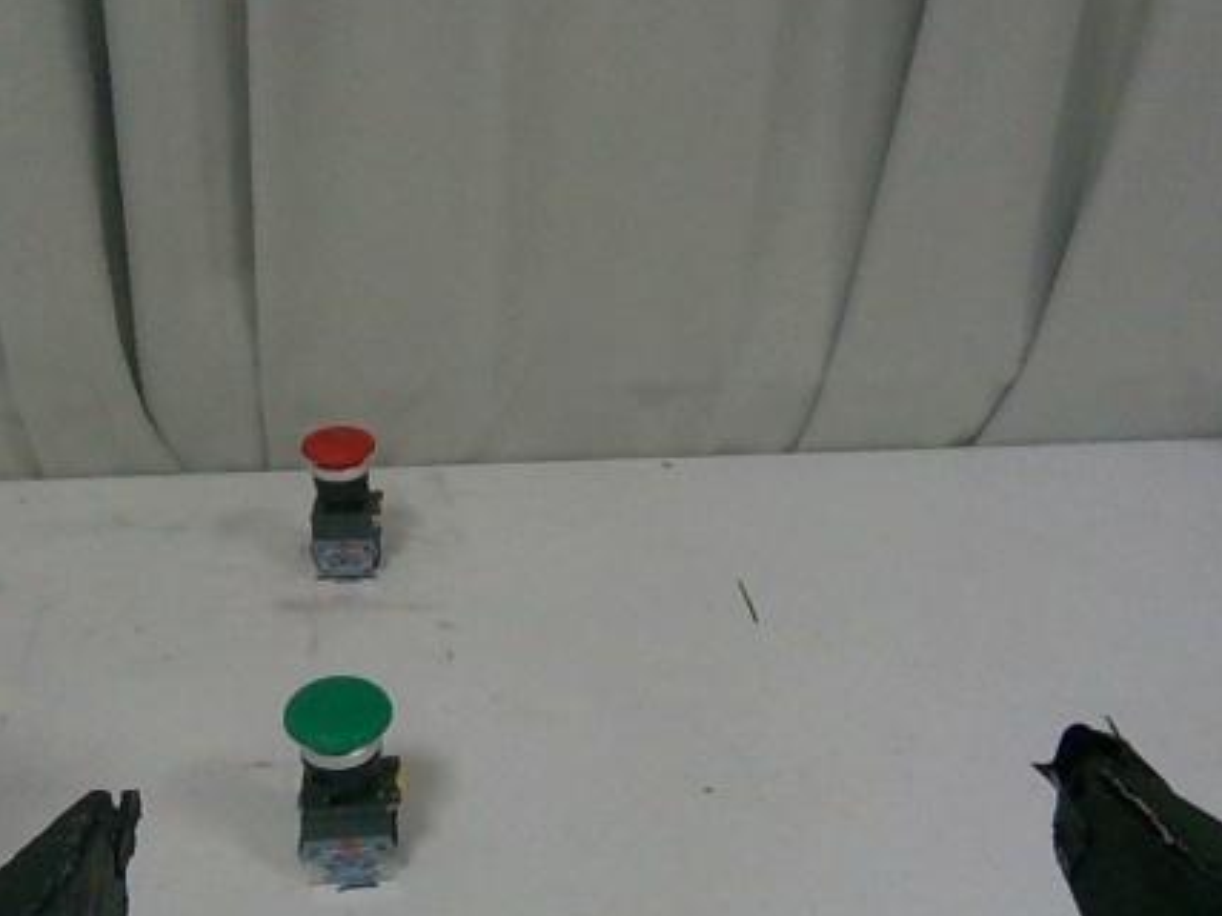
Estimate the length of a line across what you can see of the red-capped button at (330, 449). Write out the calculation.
Actual span ~ 3.6 cm
Opposite edges: (301, 449), (373, 449)
Span in pixels = 373 - 301 = 72 px
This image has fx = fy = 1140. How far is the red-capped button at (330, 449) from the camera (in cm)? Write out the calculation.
Depth = focal length * actual span / span in pixels = 1140 * 3.6 / 72 = 57.0 cm
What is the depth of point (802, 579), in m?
0.605
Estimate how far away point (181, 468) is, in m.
0.713
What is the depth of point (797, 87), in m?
0.585
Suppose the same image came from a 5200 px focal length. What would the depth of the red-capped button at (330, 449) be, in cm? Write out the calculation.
Depth = focal length * actual span / span in pixels = 5200 * 3.6 / 72 = 260.0 cm
